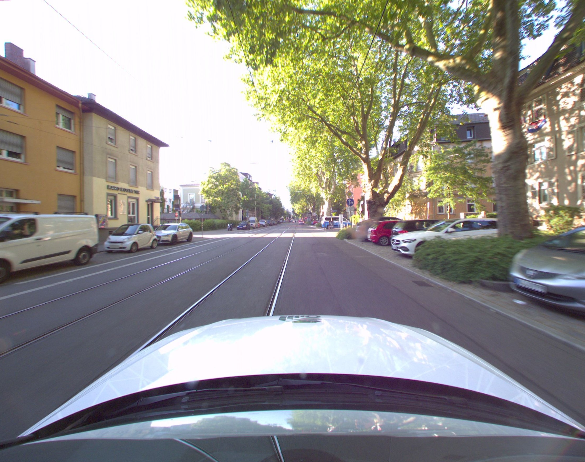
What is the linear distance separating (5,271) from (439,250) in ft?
41.2

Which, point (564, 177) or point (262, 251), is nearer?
point (262, 251)

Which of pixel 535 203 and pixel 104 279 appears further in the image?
pixel 535 203

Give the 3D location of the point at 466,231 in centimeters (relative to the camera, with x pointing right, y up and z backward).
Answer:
(645, 0, -936)

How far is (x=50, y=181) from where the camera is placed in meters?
16.4

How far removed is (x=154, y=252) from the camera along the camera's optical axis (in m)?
14.2

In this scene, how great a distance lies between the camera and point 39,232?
28.0 feet

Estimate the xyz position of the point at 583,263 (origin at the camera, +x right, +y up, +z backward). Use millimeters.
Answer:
(4313, -473, -3742)

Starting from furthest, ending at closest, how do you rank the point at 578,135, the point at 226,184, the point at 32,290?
1. the point at 226,184
2. the point at 578,135
3. the point at 32,290

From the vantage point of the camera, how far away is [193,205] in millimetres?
58682

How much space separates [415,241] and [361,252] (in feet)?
9.53

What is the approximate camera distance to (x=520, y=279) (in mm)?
4406

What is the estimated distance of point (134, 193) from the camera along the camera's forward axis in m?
23.5

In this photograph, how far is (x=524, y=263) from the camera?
4.43 metres

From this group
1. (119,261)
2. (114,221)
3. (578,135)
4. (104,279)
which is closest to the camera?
(104,279)

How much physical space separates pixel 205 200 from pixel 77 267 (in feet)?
166

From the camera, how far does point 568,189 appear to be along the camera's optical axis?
15.9m

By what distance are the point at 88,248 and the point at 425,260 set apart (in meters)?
12.9

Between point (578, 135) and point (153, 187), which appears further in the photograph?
point (153, 187)

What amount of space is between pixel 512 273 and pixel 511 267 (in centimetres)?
31

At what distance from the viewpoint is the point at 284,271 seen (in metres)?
7.71

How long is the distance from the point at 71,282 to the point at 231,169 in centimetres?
4828

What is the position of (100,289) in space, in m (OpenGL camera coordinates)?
(-4.50, -1.34, -6.13)
